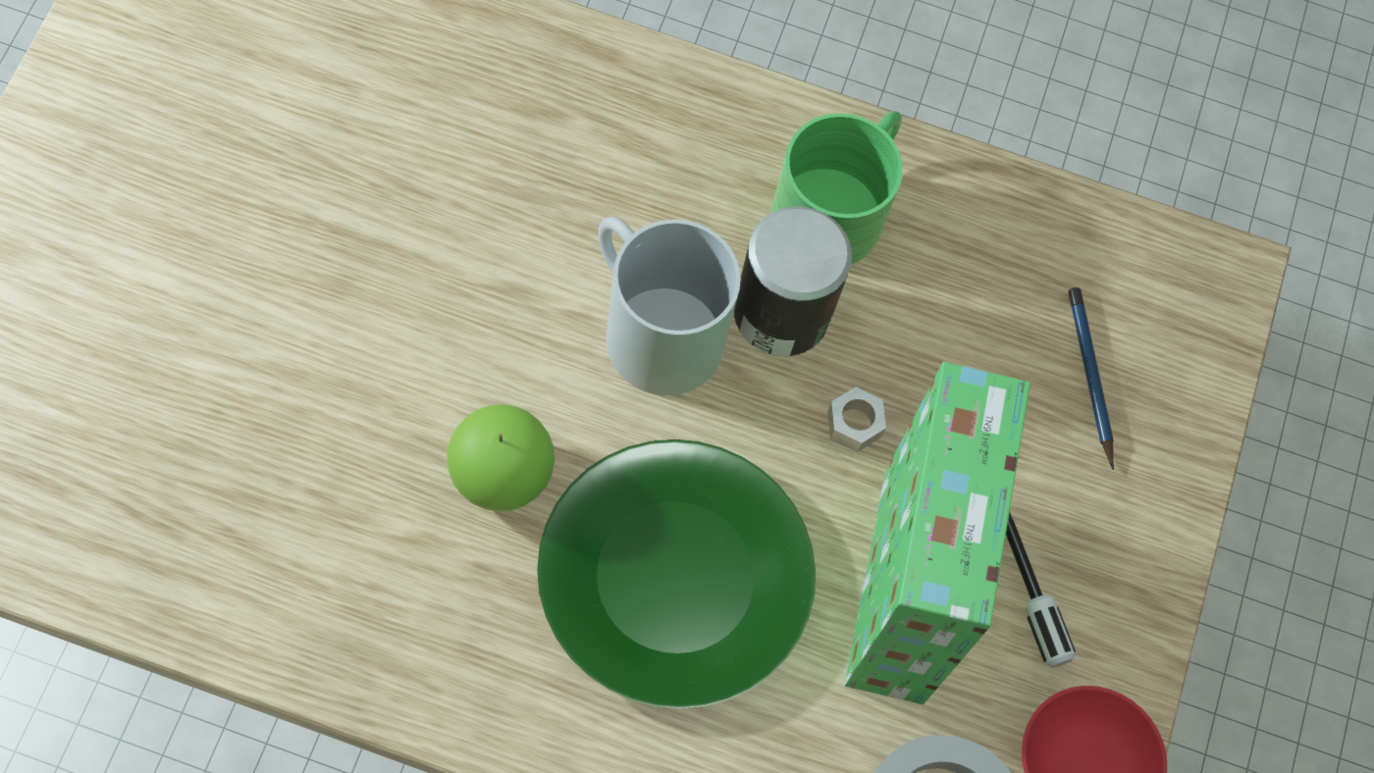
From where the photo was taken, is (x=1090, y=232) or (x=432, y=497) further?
(x=1090, y=232)

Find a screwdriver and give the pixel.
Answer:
(1041, 608)

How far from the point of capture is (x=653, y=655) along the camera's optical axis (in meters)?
1.38

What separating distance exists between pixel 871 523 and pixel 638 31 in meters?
0.45

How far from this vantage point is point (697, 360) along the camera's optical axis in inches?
55.39

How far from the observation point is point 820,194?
1.53 meters

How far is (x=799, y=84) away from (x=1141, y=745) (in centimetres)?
57.7

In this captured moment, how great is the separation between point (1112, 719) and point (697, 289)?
0.43m

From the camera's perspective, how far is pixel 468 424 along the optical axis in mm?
1372

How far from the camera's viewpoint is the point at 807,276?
4.534 feet

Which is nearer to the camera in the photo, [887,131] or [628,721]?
[628,721]

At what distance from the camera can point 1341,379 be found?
2.38m

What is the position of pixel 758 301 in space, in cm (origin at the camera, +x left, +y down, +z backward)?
(-5.1, -6.1, -141.0)

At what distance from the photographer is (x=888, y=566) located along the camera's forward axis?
1288 millimetres

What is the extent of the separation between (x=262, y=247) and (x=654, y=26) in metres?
1.11

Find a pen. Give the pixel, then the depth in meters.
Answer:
(1091,373), 1.483 meters

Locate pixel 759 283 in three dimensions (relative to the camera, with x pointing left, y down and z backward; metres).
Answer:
(-0.051, -0.073, -1.386)

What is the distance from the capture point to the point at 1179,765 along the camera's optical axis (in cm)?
218.4
